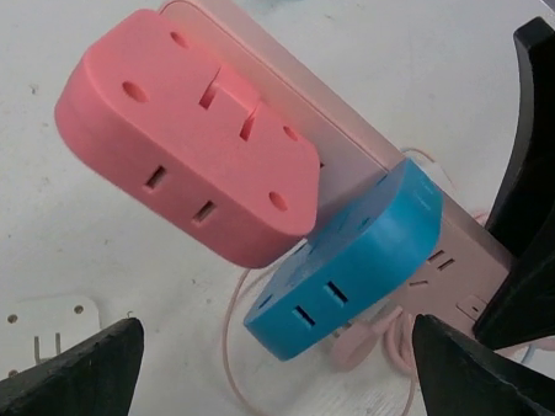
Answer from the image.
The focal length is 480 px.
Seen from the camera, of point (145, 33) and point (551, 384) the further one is point (145, 33).
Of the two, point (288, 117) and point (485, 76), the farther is point (485, 76).
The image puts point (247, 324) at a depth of 14.0 centimetres.
